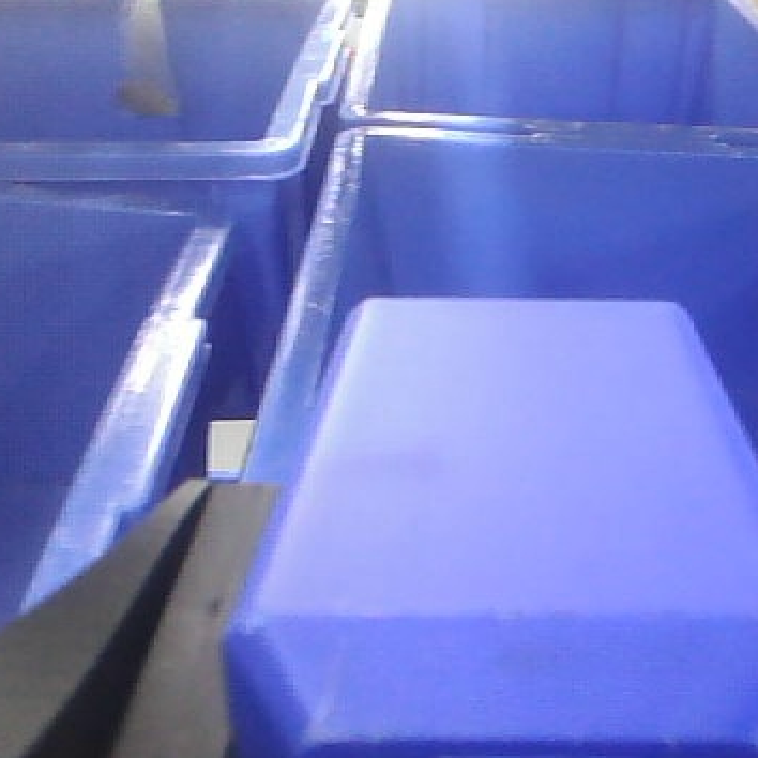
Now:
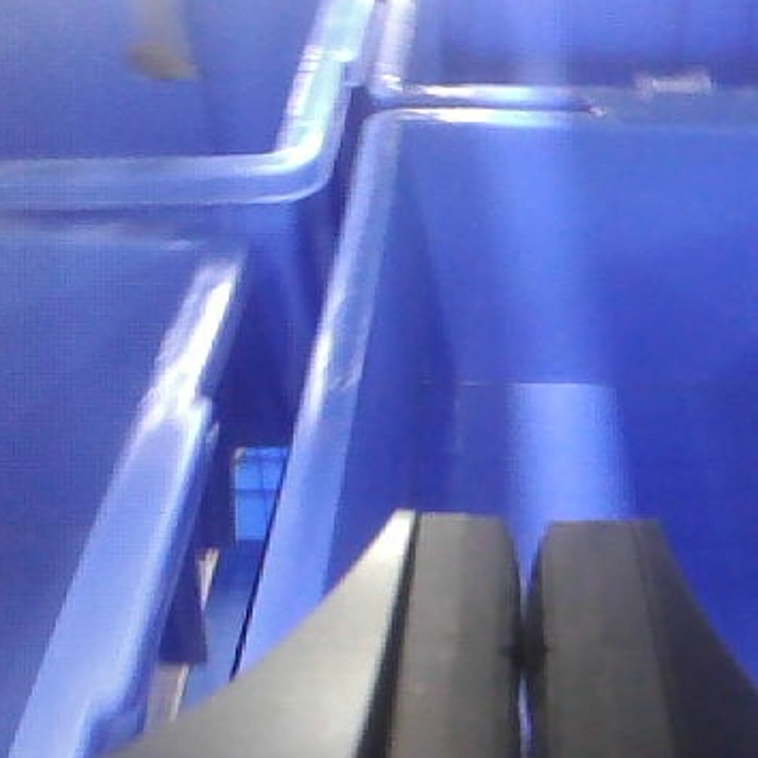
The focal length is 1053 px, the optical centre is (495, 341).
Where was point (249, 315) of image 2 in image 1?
[230, 284]
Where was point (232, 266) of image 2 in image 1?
[220, 230]
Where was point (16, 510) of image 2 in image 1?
[4, 463]
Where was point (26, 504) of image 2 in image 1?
[15, 457]
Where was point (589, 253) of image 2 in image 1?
[528, 258]
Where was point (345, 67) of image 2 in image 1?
[318, 87]
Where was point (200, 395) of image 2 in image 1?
[196, 316]
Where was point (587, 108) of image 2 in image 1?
[528, 132]
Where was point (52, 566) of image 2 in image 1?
[36, 511]
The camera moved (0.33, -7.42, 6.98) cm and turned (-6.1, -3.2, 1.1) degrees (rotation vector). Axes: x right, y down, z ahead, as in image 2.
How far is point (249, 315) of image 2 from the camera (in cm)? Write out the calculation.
Match in image 1: (230, 284)
Lens distortion: small
With the camera's turn undone = (230, 284) rotated by (6.1, 3.2, -1.1) degrees = (287, 176)
Shift in y = 176 - 315 = -139 px
Pixels from centre = 176 - 341 = -165 px
Depth = (focal length * move down - pixels from centre * move ahead) / shift = (1053 * (-7.42) - (-165) * 6.98) / (-139) = (-7813.26 - (-1151.7)) / (-139) = -6661.56 / (-139) = 47.9 cm
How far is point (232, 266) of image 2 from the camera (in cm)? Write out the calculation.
Match in image 1: (220, 230)
Lens distortion: small
With the camera's turn undone = (220, 230) rotated by (6.1, 3.2, -1.1) degrees = (275, 122)
Shift in y = 122 - 266 = -144 px
Pixels from centre = 122 - 341 = -219 px
Depth = (focal length * move down - pixels from centre * move ahead) / shift = (1053 * (-7.42) - (-219) * 6.98) / (-144) = (-7813.26 - (-1528.62)) / (-144) = -6284.64 / (-144) = 43.6 cm
